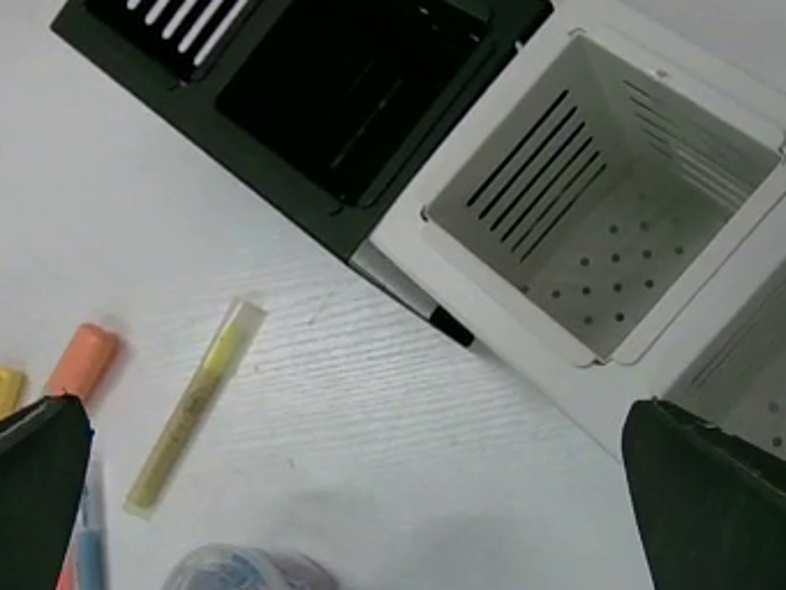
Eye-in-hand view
Should the end effector go left or right so it's aligned with the yellow highlighter at x=236, y=329?
Left
How far from the camera would you say the orange highlighter at x=84, y=364 is? No need to be exact. Say it as you would aloud.
Forty-seven centimetres
If I wanted my jaws lined up with the orange highlighter at x=84, y=364, how far would I slide sideways? No need to be exact. Say it as you would aloud.
Left fourteen centimetres
How far should the end effector advance along its axis to be level with the yellow highlighter at x=236, y=329? No need to be exact. Say it as you would aloud.
Twenty centimetres
